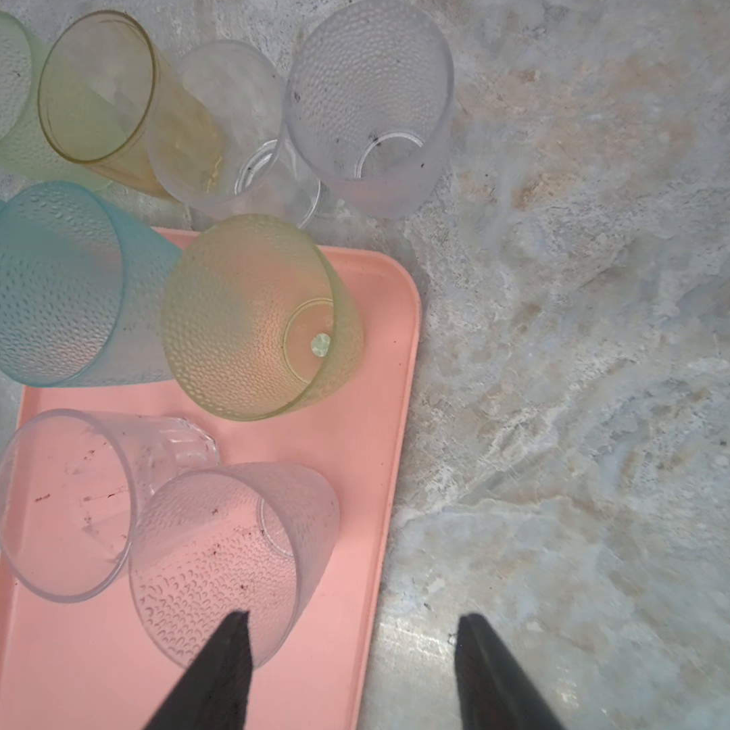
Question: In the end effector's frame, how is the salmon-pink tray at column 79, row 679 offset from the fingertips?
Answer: Left 18.8 cm, down 22.9 cm, forward 13.5 cm.

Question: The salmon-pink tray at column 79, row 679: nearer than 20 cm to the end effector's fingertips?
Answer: No.

